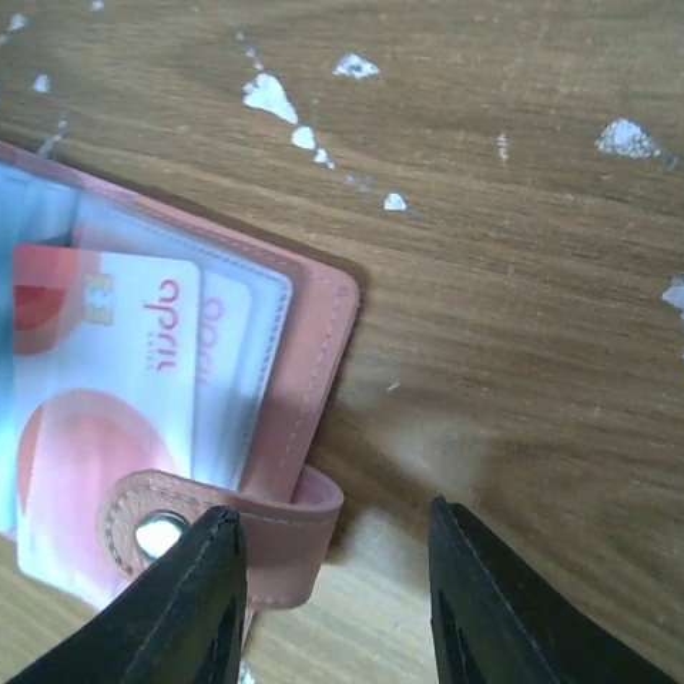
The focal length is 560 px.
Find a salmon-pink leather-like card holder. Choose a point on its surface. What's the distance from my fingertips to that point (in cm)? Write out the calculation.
Where the fingertips would meet: at (337, 535), depth ≈ 9.6 cm
Salmon-pink leather-like card holder: at (134, 356), depth ≈ 12.1 cm
Forward = object depth − fingertip depth = 12.1 − 9.6 = 2.5 cm
Right of the fingertips ≈ -4.4 cm
Down from the fingertips ≈ -3.0 cm
Distance = √(forward² + right² + down²) = √(2.5² + (-4.4)² + (-3.0)²) = 5.9 cm
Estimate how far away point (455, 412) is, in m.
0.102
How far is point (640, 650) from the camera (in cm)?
9.2
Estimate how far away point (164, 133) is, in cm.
12.4
